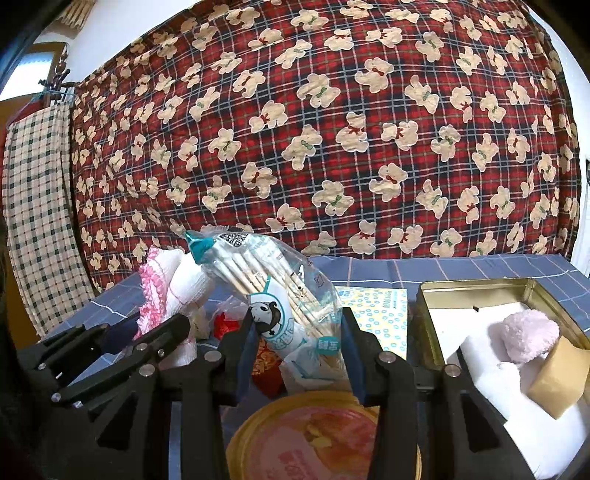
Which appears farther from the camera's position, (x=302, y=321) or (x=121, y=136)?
(x=121, y=136)

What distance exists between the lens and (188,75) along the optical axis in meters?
0.363

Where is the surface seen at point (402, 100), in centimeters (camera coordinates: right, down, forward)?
(18.8, -27.7, 30.8)

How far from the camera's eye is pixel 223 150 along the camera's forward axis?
399 mm

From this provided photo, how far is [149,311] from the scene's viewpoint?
12.8 cm

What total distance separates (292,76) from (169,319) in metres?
0.423

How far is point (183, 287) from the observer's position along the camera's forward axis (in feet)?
0.428

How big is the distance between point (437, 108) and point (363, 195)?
0.238 meters

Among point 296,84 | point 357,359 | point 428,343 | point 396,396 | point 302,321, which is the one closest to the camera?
point 396,396

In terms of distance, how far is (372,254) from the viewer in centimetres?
45.1

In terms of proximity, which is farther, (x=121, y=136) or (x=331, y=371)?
(x=121, y=136)

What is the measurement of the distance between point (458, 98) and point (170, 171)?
64.3 cm

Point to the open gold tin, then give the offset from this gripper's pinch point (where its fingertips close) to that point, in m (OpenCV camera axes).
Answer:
(475, 291), offset (0.227, 0.011, 0.092)

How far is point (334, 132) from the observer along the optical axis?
0.355m

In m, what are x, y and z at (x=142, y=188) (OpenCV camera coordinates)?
(-0.411, -0.173, 0.478)

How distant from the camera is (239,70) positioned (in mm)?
343

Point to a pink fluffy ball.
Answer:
(527, 332)

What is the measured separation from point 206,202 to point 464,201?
546mm

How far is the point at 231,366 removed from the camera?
0.073m
